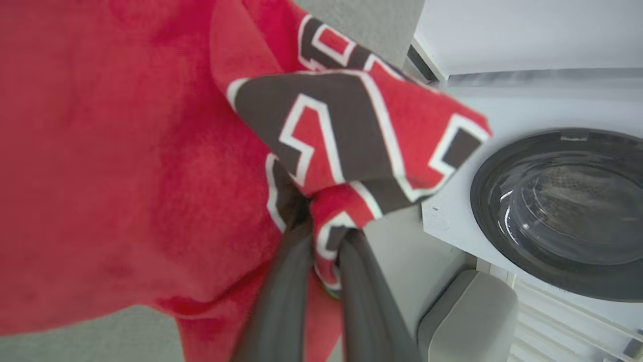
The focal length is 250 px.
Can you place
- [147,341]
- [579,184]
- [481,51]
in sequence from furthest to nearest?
[481,51] → [579,184] → [147,341]

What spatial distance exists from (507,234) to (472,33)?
1.746ft

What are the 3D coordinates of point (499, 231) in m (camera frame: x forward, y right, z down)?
(0.663, 0.493, 0.145)

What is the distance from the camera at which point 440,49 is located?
27.55 inches

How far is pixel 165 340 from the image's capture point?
161 millimetres

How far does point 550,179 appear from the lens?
562mm

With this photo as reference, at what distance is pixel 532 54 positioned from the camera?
23.30 inches

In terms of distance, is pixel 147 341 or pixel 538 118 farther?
pixel 538 118

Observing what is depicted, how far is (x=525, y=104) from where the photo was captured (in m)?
0.59

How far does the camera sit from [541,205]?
59.1 centimetres

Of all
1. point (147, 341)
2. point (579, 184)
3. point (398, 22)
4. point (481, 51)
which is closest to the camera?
point (147, 341)

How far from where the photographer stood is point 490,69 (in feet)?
2.31

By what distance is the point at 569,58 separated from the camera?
21.91 inches

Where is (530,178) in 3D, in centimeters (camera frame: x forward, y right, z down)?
(58.0, 50.9, -0.1)

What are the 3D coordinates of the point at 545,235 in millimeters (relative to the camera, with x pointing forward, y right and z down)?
(605, 574, 145)

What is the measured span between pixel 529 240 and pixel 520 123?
12.10 inches

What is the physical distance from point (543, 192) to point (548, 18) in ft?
1.25

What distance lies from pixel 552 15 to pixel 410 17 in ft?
1.64

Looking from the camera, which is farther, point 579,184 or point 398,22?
point 579,184

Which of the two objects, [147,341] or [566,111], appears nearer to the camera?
[147,341]

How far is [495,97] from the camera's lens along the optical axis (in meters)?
0.63

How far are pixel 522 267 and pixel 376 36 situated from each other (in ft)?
2.43

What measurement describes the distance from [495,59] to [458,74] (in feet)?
0.41
